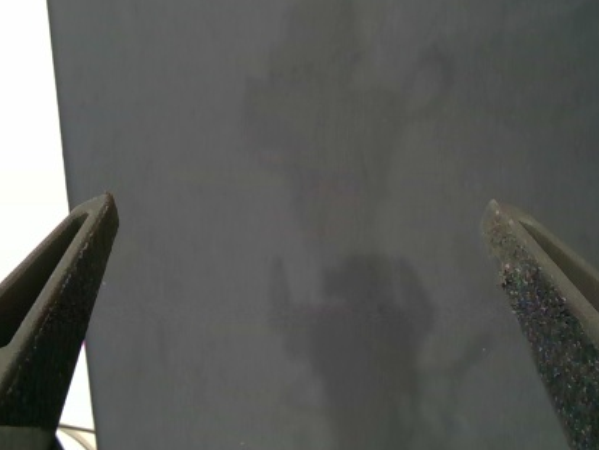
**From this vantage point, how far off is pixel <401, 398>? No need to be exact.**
40cm.

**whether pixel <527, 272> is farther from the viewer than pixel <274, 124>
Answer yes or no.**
No.

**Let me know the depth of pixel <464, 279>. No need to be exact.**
40cm.

